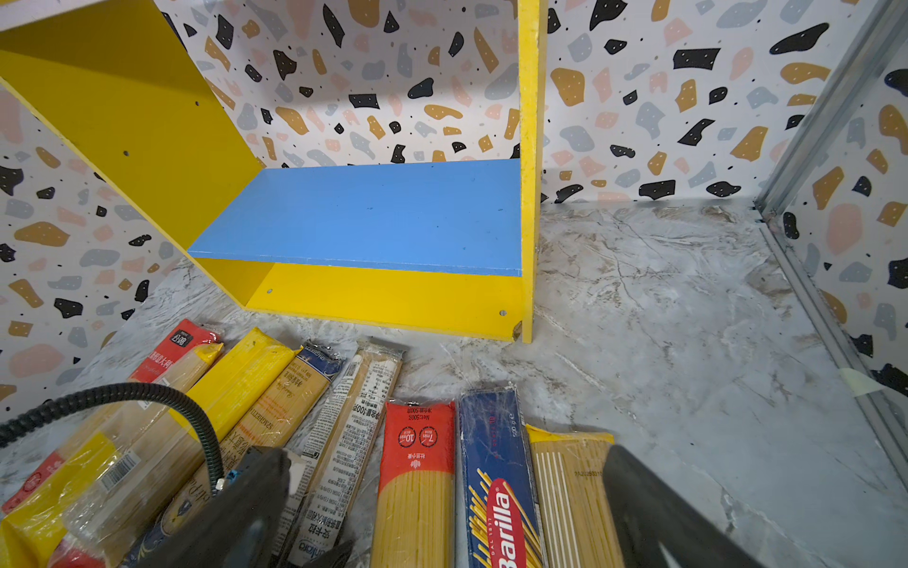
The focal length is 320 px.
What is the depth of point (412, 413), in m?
0.38
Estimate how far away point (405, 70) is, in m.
0.52
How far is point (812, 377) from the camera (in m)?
0.35
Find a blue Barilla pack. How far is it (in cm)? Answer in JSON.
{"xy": [499, 490], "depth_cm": 30.2}
